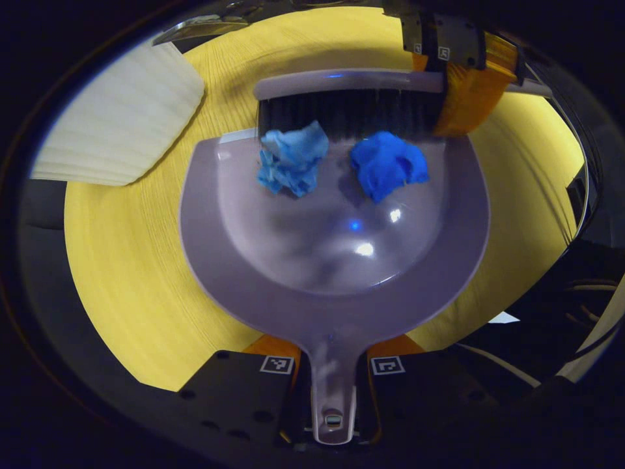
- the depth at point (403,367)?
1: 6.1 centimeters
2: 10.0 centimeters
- 1
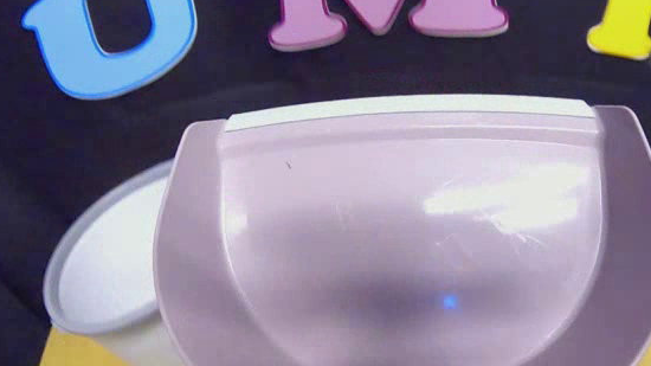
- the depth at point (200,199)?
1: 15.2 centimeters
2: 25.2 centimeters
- 1
